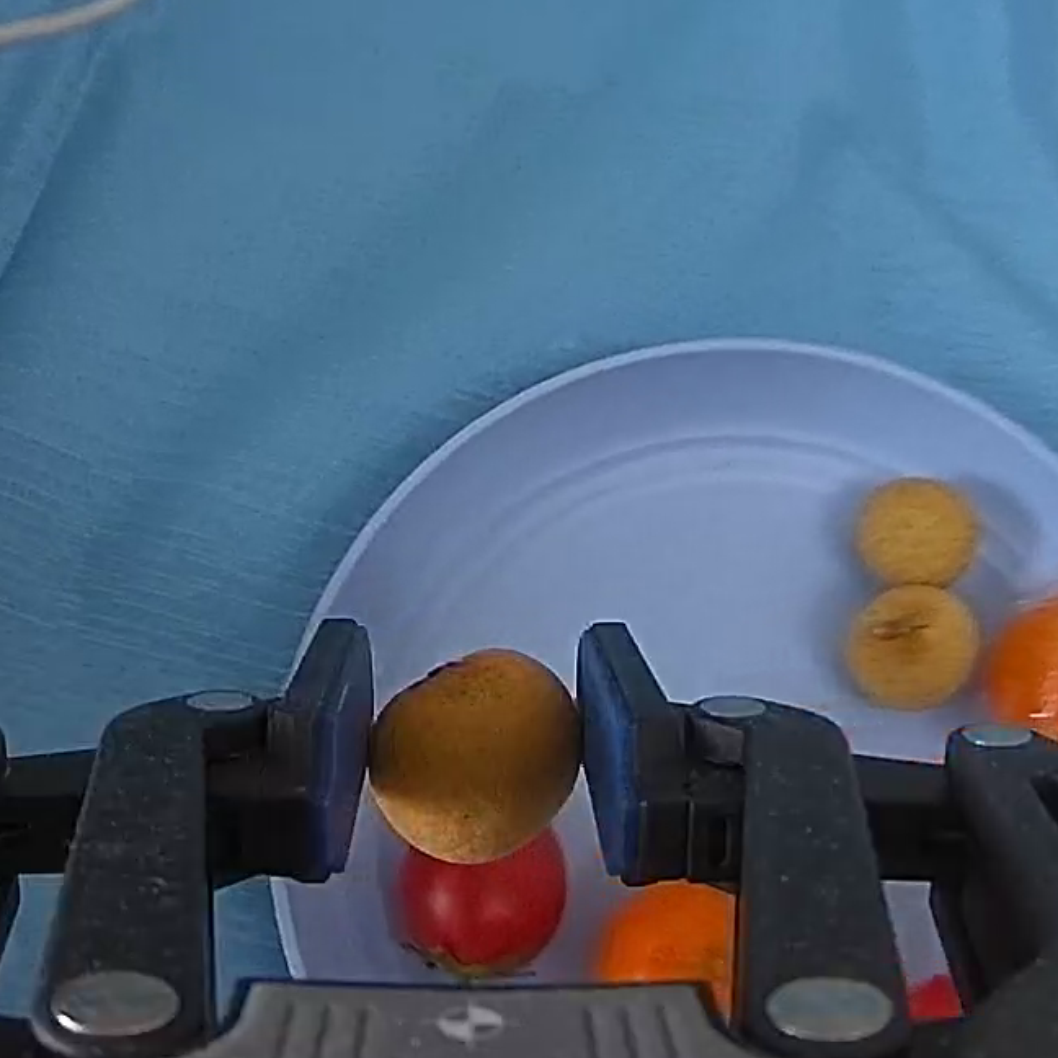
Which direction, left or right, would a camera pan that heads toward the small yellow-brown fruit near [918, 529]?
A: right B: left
A
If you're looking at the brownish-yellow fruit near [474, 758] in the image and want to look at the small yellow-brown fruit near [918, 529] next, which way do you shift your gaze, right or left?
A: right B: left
A
